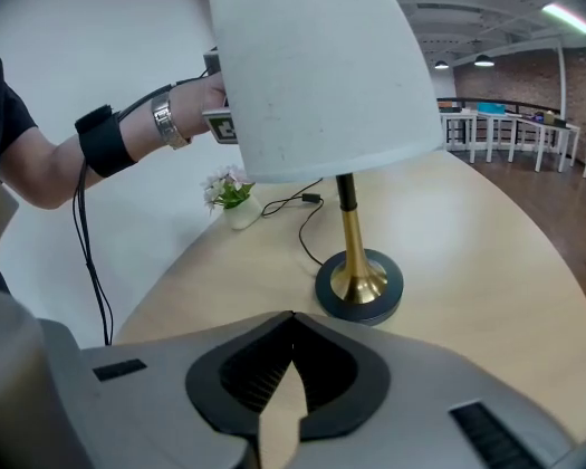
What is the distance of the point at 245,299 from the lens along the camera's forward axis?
310 millimetres

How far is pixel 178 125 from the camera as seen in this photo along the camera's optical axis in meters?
0.165

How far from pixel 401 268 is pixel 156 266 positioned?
2.234 ft

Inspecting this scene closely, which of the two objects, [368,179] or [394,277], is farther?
[368,179]

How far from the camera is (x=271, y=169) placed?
0.280 feet

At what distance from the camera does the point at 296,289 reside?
292mm

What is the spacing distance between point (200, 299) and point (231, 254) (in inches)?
5.87

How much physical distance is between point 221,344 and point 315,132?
10.2 centimetres

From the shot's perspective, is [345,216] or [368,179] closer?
[345,216]

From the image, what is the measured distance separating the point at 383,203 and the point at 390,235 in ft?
0.428

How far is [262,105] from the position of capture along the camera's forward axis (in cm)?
6.7

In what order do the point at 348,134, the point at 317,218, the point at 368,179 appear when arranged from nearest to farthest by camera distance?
the point at 348,134 < the point at 317,218 < the point at 368,179

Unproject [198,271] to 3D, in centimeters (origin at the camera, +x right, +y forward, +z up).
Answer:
(-26.8, 43.6, -10.7)

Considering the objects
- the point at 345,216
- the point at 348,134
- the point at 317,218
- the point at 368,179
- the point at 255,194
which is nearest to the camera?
the point at 348,134

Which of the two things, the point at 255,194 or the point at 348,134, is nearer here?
the point at 348,134

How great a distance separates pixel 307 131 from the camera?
0.065 meters

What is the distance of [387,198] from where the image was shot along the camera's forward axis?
0.422 metres

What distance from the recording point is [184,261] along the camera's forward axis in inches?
20.13

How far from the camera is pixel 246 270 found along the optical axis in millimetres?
378

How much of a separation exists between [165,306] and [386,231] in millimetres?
560

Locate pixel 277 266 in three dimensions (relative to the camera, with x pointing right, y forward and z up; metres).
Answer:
(-0.034, 0.357, -0.068)

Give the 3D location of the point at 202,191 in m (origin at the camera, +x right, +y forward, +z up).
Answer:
(-0.392, 0.667, 0.184)

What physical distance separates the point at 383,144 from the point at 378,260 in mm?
231
